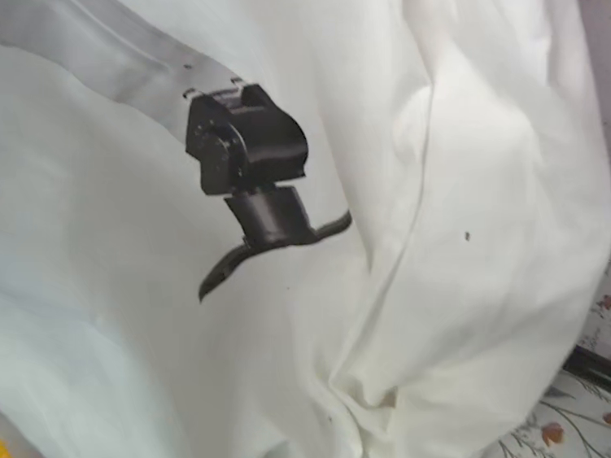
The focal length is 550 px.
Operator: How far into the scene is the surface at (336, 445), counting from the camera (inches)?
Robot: 13.4 in
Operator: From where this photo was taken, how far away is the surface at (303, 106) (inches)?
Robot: 10.4 in
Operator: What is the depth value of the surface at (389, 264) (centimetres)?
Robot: 30.3 cm
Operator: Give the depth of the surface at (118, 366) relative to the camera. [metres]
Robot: 0.269 m
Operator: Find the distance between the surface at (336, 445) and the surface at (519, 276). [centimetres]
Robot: 15.6 cm
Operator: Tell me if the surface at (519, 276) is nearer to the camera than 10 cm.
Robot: No
